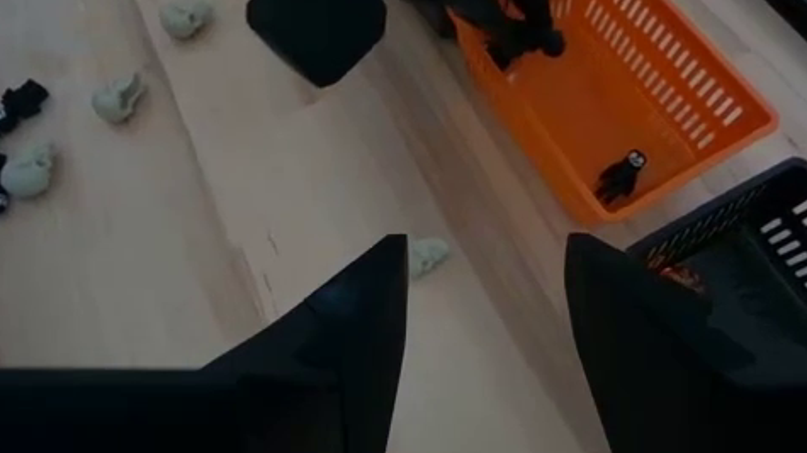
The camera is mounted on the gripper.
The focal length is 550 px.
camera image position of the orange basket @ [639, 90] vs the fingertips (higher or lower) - higher
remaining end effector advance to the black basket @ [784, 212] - 163 mm
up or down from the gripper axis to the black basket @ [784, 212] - down
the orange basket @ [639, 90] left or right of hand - right
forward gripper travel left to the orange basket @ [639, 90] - 248 mm
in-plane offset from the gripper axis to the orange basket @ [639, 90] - right 121 mm; down 24 mm
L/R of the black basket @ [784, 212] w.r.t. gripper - right
